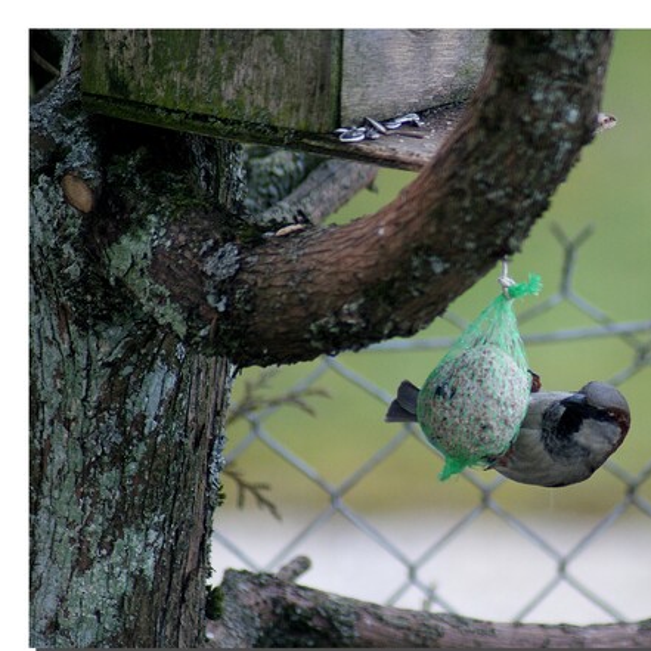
Query: How far away from the viewer does point (445,194) sit (inches)? Digits only.
Result: 37.5
Query: Give me the range from the camera to the green mesh net bag. [inches] Digits only.
Result: 42.5
Query: For my depth test, please say which of point (487,201) and point (390,495) is the farther object.
Result: point (390,495)
Query: Give the depth of the wooden birdhouse platform relative to the camera. [inches] Digits only.
Result: 42.4
Query: how far between the wooden birdhouse platform seen at (287,86) and the green mesh net bag seen at (480,386)
[inches] Digits only.
Result: 7.9
